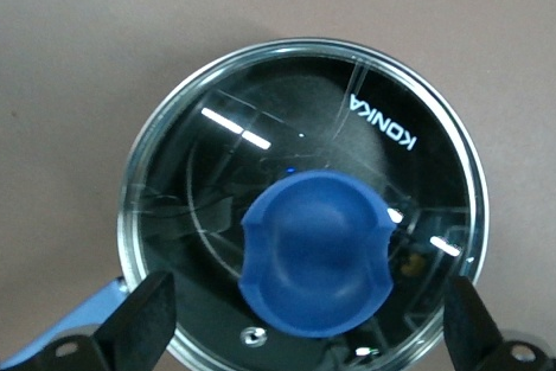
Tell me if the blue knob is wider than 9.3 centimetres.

No

